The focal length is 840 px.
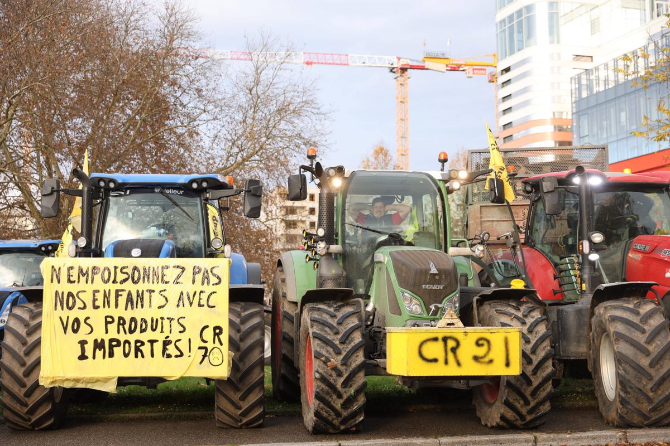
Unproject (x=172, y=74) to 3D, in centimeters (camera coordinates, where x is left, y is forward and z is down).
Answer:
(507, 2614, -462)

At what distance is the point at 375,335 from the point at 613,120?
48.3 meters

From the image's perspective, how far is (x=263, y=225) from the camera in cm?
2953

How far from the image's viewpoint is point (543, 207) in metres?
9.73

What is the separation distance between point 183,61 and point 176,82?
34.9 inches

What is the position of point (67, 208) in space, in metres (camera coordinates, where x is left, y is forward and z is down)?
(7.34, 22.98, -0.39)

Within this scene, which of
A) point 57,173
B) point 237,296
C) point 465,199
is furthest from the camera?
point 57,173

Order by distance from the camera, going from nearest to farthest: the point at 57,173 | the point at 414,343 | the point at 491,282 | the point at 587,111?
the point at 414,343 < the point at 491,282 < the point at 57,173 < the point at 587,111

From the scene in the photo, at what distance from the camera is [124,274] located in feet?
26.6

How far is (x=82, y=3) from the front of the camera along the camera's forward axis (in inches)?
865

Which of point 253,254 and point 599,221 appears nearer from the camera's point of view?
point 599,221

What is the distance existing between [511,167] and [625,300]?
11.8 ft

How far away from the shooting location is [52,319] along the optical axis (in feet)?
26.1

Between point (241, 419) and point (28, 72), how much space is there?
13.9 meters

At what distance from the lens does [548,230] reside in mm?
10789

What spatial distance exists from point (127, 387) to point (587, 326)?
6.62m

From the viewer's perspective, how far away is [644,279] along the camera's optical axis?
931 cm

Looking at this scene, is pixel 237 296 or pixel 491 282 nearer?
pixel 237 296

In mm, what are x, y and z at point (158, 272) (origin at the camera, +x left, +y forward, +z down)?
(1712, 8148, 486)

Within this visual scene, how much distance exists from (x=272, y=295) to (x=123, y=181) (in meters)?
2.65

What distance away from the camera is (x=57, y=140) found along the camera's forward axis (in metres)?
21.6

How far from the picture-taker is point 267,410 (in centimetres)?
948

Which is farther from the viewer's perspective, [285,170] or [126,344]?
[285,170]
